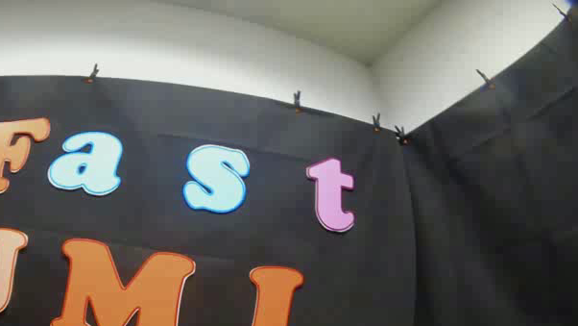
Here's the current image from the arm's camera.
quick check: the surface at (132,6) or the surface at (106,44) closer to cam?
the surface at (106,44)
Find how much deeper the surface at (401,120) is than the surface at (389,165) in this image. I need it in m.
~0.82m
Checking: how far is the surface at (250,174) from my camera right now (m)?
~0.97m
